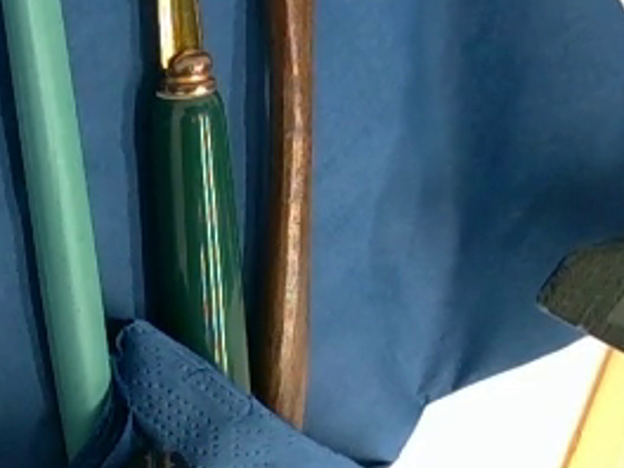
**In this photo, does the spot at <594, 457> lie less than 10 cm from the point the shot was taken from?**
no

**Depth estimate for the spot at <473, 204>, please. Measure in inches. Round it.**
8 in

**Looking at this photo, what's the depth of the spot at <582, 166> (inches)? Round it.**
8 in

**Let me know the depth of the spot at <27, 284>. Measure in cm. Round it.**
12 cm

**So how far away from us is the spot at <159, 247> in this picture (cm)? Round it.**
13 cm

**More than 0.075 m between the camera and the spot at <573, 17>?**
yes

